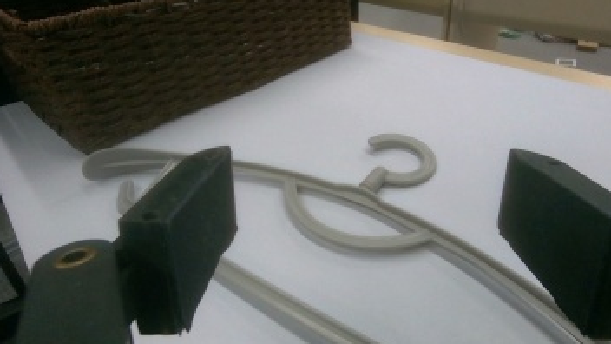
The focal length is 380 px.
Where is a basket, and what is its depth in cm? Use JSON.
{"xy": [181, 39], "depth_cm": 37.9}
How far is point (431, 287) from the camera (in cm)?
22.1
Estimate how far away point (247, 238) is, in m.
0.26
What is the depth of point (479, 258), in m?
0.23
